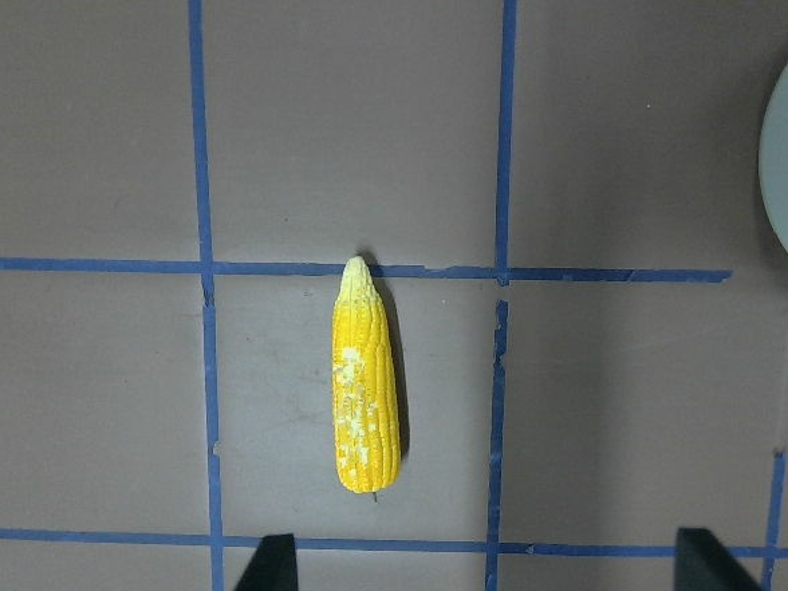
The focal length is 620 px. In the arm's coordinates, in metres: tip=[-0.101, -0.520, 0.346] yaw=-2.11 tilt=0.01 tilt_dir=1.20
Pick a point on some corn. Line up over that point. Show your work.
Corn: pixel (362, 382)
Going straight down, the gripper lands at: (453, 345)
Offset right in the image ≈ -0.070 m
Offset up in the image ≈ -0.021 m
Image right, in the arm's axes = (cos(yaw), sin(yaw)) = (cos(-2.11), sin(-2.11)) = (-0.513, -0.858)
Image up, in the arm's axes = (-sin(yaw), cos(yaw)) = (0.858, -0.513)
Move = offset right × image right + offset up × image up = -0.070 × (-0.513, -0.858) + (-0.021) × (0.858, -0.513) = (0.018, 0.071) m
New position = tip + move = (-0.101, -0.520) + (0.018, 0.071) = (-0.083, -0.449) m
Length of the move = √(0.018² + 0.071²) = 0.073 m
Lined up already (within 0.02 m)? 0.073 ≥ 0.02, so no
